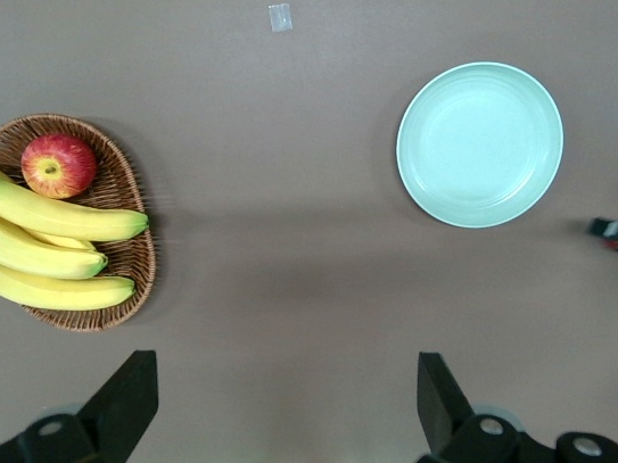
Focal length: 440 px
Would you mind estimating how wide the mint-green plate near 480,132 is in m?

About 0.197 meters.

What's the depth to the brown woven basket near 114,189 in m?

About 0.544 meters.

